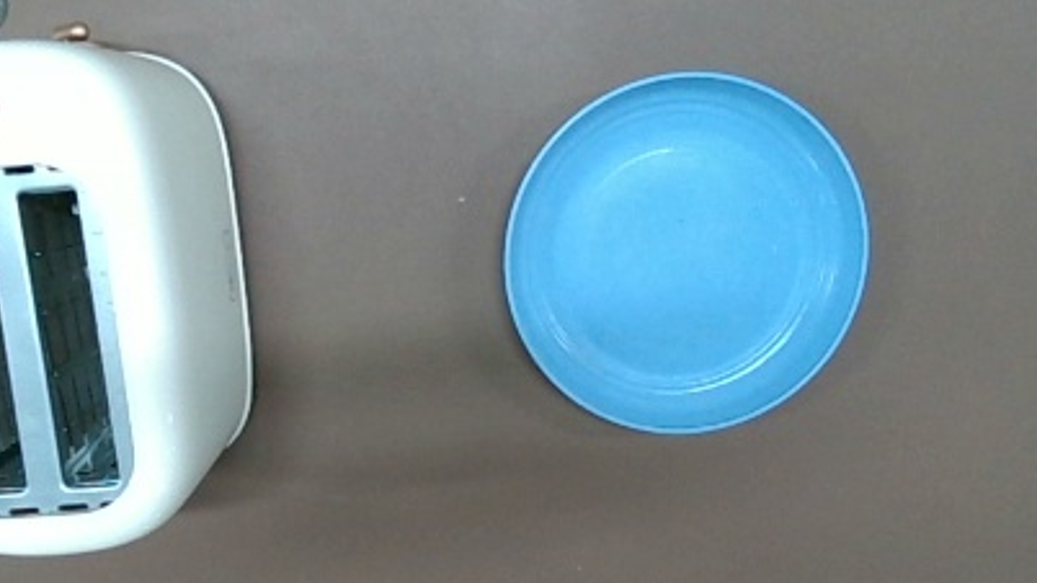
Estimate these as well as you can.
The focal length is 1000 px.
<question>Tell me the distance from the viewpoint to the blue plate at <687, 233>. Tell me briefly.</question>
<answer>55.9 centimeters or so.</answer>
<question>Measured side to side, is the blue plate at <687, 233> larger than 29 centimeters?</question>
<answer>nope</answer>
